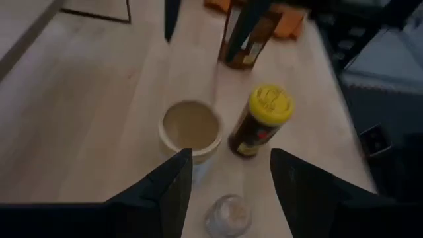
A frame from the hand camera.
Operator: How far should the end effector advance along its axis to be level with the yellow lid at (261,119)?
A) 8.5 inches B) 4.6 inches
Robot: B
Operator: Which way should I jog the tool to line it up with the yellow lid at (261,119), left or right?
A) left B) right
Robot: B
